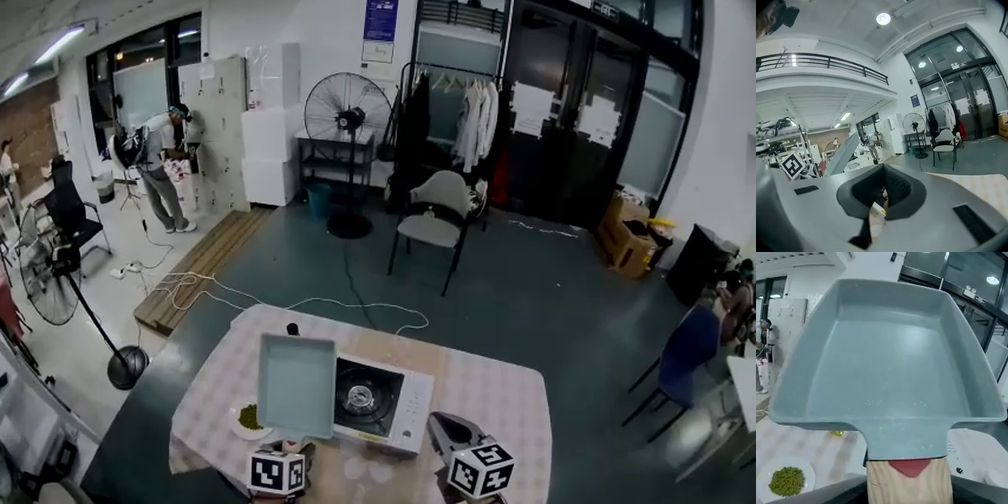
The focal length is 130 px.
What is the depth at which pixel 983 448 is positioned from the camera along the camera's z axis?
1.712 feet

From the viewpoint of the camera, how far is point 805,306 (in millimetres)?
2537

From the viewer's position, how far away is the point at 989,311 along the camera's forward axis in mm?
2877

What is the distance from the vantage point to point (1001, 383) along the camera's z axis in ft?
10.592

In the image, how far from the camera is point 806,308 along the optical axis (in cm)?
257.2

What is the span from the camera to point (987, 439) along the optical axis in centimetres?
60.4

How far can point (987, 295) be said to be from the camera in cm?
288.3

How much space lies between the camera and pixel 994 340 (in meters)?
3.150

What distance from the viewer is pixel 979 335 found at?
316.0 centimetres

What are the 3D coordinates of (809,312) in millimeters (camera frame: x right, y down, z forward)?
(-1450, -1354, 2604)
